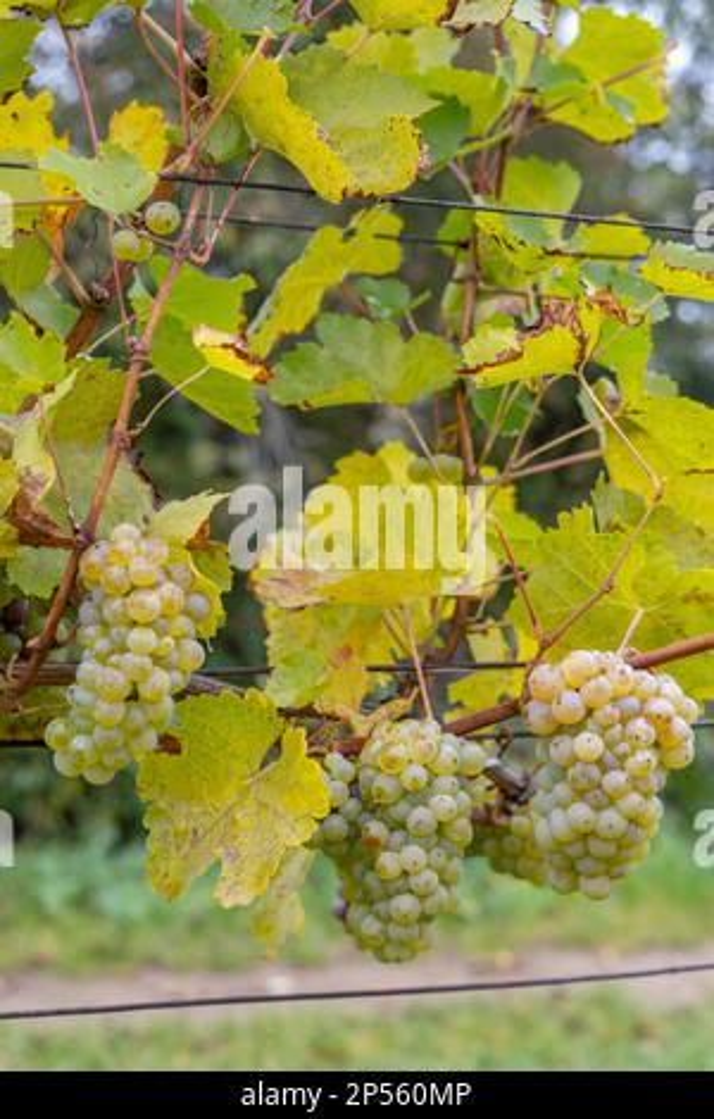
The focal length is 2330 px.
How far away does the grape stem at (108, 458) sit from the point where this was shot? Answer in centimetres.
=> approximately 101.6 cm
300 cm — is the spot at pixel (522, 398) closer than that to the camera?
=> yes
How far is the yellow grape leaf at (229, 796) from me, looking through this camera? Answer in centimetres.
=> approximately 106.8 cm
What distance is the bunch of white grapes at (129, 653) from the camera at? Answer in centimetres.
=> approximately 101.6 cm
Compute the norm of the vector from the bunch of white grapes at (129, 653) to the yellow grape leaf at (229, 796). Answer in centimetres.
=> approximately 9.4 cm
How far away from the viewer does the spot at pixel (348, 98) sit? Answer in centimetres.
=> approximately 108.8 cm
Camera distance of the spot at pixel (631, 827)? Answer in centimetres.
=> approximately 107.7 cm
